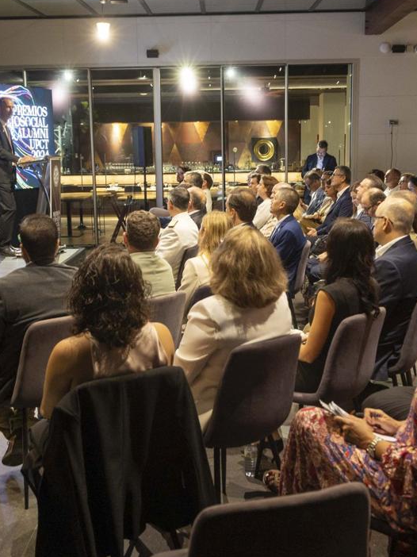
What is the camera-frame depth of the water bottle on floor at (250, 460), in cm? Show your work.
Edge pixels: (251, 443), (251, 478)
Actual span across the line of sight ≈ 16.7 cm
Apparent span = 478 - 443 = 35 px
Focal length ≈ 650 px
Distance from the camera = focal length * actual span / apparent span = 650 * 16.7 / 35 = 310.1 cm
